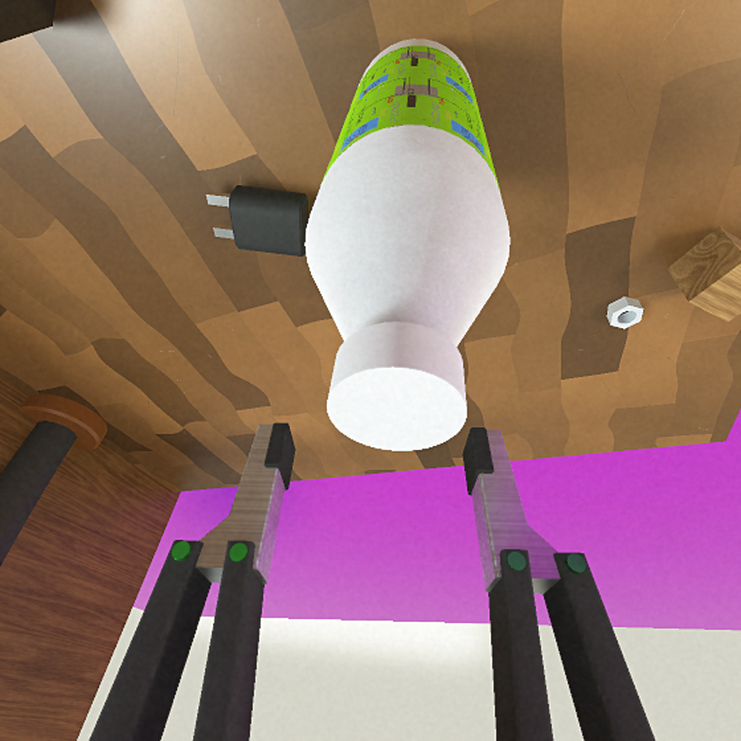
closer to the fingers: the bottle @ (406, 246) or the nut @ (627, 316)

The bottle

how much further forward from the jaw tips to pixel (418, 167)
(Unit: inches)

About 1.2 inches

For alignment with the plug @ (263, 220), is a left correction of the hand required?

Yes

How much reach is still needed along the approach axis to get level with the cube @ (712, 274) in inches?

About 5.3 inches

